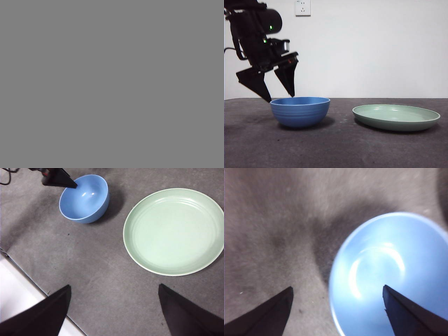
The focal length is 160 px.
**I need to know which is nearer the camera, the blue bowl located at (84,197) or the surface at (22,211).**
the blue bowl located at (84,197)

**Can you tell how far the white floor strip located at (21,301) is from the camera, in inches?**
15.5 inches

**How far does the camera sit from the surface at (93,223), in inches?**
16.5 inches

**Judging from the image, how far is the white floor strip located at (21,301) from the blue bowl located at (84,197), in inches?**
12.5 inches

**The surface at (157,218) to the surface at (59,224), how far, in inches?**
10.8 inches

